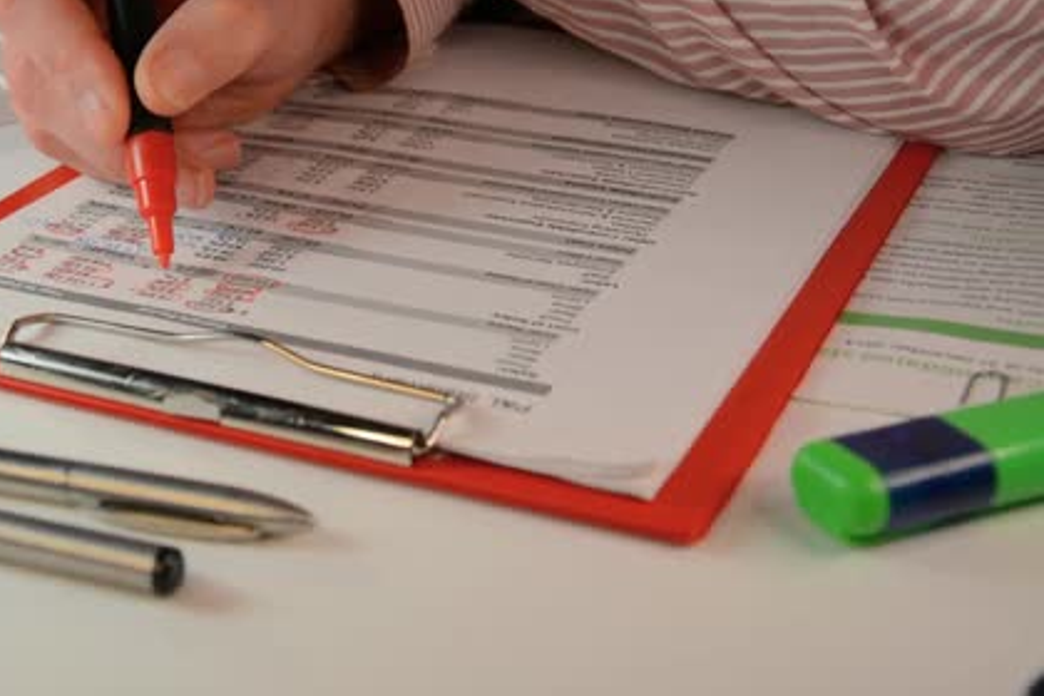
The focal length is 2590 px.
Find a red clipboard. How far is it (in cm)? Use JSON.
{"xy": [463, 473], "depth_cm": 60.8}
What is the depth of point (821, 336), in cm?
66.0
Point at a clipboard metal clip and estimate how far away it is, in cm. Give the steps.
Location: (224, 398)
Edges: (1, 349), (438, 433)
Span in pixels = √((438 - 1)² + (433 - 349)²) = 445 px
Real span ≈ 10.9 cm
Depth = focal length · real span / span in pixels = 2590 · 10.9 / 445 = 63.4 cm
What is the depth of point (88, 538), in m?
0.579
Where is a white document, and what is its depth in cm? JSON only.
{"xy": [458, 252], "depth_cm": 71.2}
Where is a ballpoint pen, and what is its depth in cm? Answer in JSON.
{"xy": [45, 480], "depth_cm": 59.9}
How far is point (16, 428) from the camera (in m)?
0.637
